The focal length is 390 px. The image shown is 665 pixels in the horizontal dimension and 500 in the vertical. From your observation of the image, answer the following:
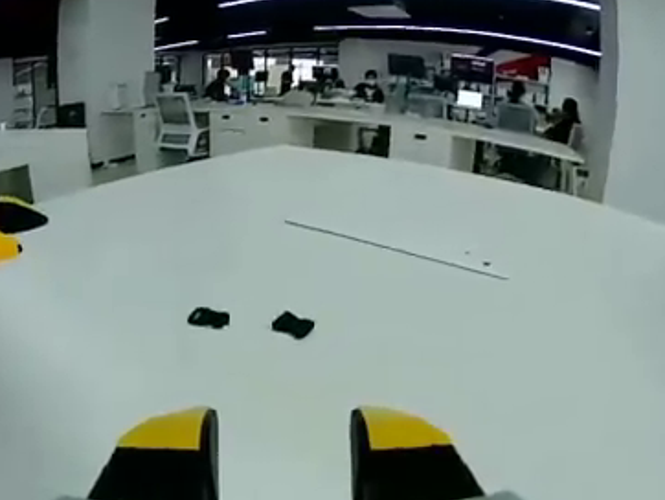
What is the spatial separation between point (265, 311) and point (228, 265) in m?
0.10

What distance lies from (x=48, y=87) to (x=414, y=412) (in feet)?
21.11

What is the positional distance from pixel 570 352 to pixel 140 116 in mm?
4084

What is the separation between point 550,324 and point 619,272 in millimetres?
231

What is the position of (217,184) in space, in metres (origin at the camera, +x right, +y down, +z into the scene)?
(-0.212, -0.122, 0.693)

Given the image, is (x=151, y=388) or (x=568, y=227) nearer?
(x=151, y=388)

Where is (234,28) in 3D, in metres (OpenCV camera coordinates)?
(-1.371, -3.284, 4.942)

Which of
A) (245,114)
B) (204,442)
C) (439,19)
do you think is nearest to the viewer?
(204,442)

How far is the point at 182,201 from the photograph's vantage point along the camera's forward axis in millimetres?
590

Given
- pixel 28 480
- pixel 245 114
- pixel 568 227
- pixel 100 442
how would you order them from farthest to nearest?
pixel 245 114
pixel 568 227
pixel 100 442
pixel 28 480

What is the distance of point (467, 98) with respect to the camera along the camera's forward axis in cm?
456.3

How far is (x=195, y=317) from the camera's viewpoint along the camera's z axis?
0.30 meters

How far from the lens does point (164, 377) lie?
9.21 inches

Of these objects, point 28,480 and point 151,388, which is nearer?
point 28,480

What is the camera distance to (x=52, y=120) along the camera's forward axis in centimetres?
413.6

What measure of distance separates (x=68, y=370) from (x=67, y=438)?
2.61 inches

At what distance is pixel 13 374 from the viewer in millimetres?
201

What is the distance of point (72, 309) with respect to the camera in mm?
288

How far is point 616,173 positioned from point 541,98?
365.1 cm

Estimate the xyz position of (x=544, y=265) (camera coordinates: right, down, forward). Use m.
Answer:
(0.273, 0.020, 0.445)

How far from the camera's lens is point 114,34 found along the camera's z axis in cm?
377.4

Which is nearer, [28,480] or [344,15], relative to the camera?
[28,480]

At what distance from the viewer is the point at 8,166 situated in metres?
1.45
